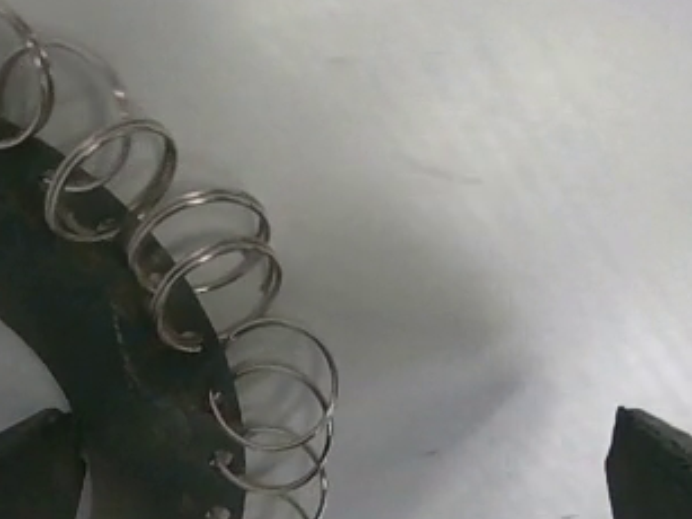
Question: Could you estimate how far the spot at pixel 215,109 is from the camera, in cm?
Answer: Approx. 14.2 cm

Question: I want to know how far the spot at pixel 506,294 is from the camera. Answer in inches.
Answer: Approx. 6.4 in

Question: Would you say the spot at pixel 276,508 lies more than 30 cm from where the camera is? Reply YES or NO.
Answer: NO

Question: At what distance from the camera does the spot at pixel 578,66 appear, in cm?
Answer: Approx. 15.5 cm

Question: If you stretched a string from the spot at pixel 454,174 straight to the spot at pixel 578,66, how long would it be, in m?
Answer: Approx. 0.028 m

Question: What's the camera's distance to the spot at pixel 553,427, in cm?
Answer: Approx. 17.3 cm

